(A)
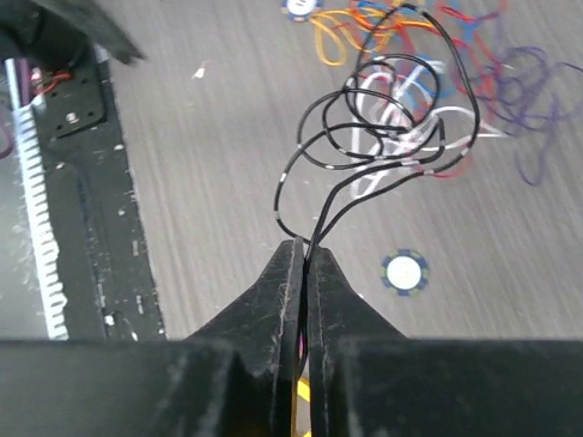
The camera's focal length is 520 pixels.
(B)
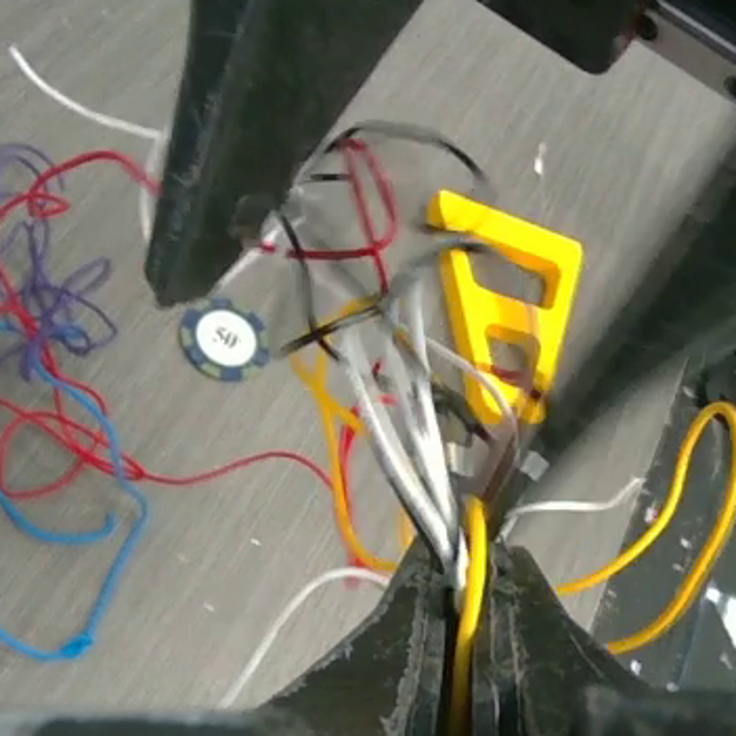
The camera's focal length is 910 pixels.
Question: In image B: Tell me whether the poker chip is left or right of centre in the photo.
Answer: left

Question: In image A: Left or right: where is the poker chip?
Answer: right

